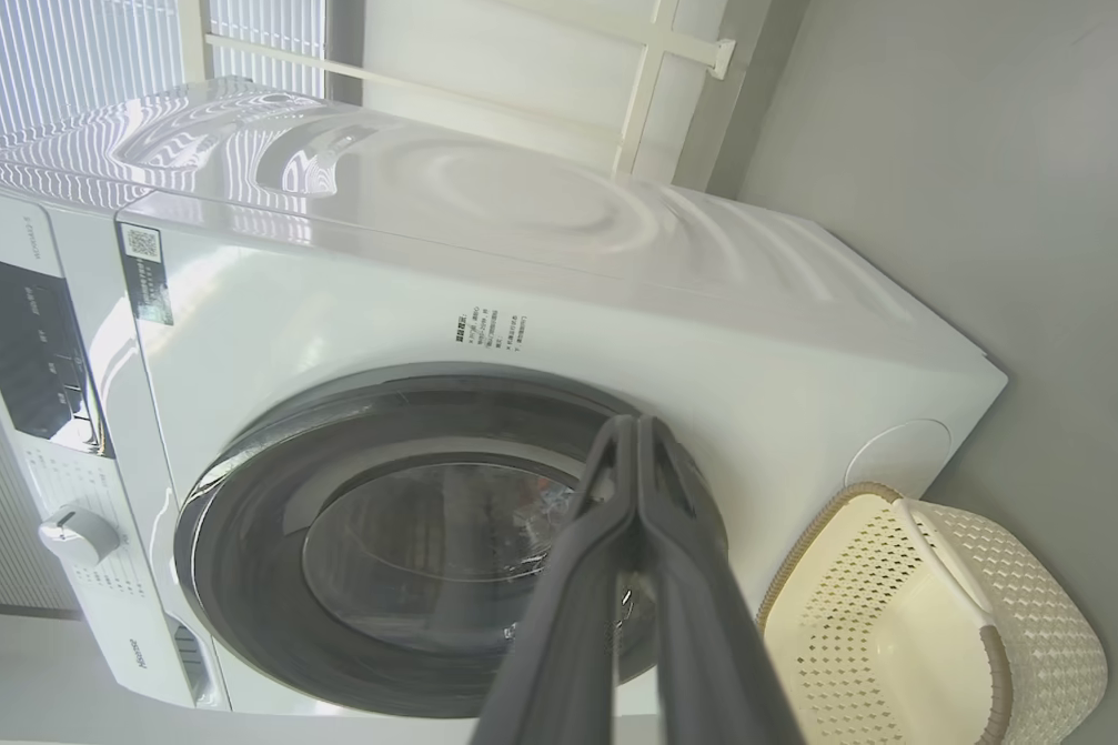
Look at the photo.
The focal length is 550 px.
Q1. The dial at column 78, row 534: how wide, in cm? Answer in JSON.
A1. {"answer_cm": 5}

